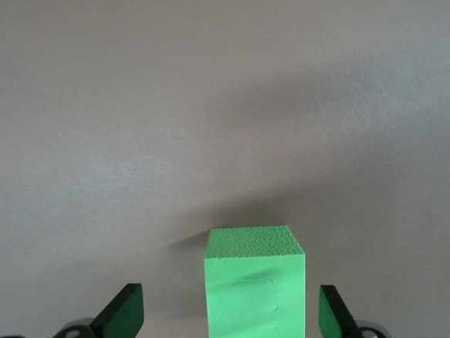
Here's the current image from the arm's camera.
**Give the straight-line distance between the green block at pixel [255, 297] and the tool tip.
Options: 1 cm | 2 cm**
2 cm

